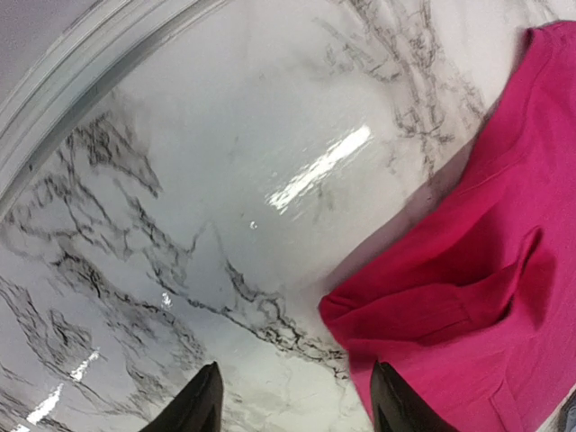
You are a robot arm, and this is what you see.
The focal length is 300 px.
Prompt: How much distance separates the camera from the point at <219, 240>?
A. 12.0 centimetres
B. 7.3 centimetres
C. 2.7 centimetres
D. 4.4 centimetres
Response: A

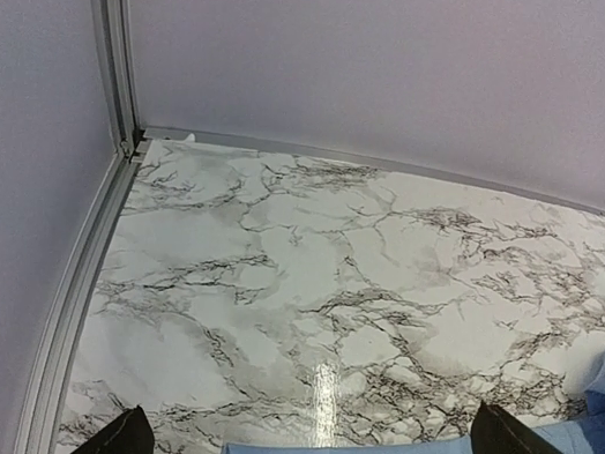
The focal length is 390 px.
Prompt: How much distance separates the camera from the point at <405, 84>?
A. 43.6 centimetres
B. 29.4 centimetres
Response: A

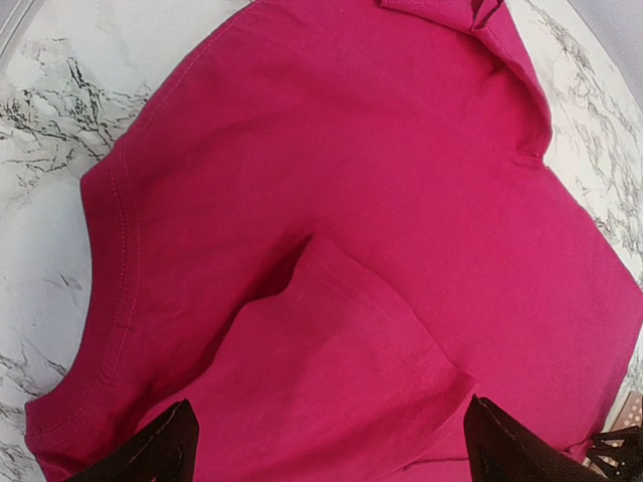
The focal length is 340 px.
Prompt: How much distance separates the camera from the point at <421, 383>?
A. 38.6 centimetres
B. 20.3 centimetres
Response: B

